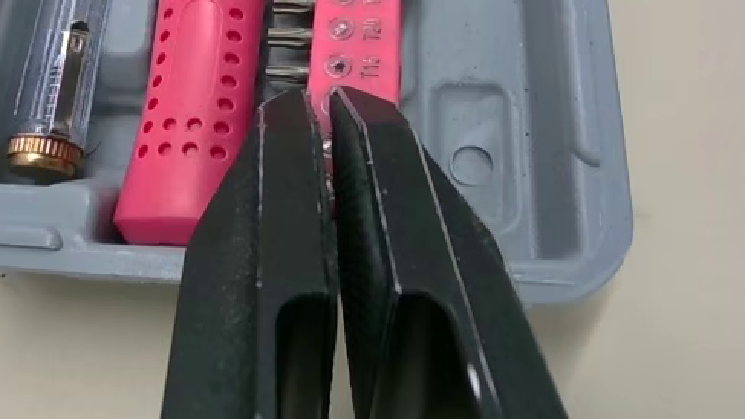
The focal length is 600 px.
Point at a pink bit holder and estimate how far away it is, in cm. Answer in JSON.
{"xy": [364, 43], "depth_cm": 10.4}
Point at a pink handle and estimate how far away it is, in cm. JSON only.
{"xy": [199, 35], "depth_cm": 10.5}
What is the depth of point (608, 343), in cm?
9.2
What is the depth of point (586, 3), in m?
0.102
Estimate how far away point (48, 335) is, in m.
0.102
